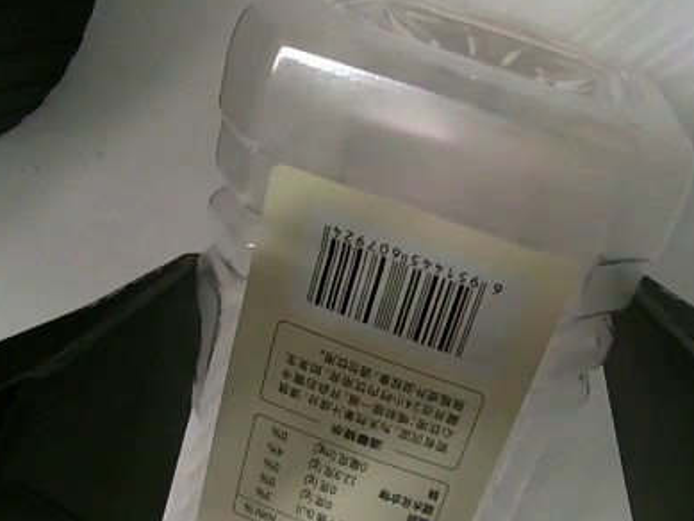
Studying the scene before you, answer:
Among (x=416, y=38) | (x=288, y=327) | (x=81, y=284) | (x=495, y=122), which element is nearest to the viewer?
(x=495, y=122)

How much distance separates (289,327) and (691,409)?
6.9 cm

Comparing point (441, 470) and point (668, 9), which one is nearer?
point (441, 470)

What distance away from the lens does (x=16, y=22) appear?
19.3 cm

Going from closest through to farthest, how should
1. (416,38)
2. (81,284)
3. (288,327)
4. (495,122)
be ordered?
1. (495,122)
2. (288,327)
3. (416,38)
4. (81,284)

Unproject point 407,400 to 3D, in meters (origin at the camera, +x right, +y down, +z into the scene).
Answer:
(0.011, 0.026, 0.131)

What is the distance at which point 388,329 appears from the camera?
126 millimetres

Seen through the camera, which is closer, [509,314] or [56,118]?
[509,314]

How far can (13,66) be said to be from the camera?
0.205 meters

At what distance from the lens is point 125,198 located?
241mm

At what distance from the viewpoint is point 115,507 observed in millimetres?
112

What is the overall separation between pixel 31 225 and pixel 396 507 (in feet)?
0.592

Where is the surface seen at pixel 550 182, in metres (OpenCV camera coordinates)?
(0.034, -0.013, 0.112)

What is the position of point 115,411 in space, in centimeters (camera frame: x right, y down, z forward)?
(-3.4, 2.2, 11.0)

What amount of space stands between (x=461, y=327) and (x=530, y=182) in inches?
1.13

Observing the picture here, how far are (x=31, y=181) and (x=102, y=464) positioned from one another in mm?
172

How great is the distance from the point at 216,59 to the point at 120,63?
3.4 centimetres

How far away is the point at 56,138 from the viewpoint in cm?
24.2

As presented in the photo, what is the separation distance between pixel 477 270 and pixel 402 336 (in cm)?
1.9

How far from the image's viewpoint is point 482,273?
4.68 inches

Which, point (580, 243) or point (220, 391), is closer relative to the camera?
point (580, 243)

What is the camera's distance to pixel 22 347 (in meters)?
0.102

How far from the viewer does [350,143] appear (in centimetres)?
11.6
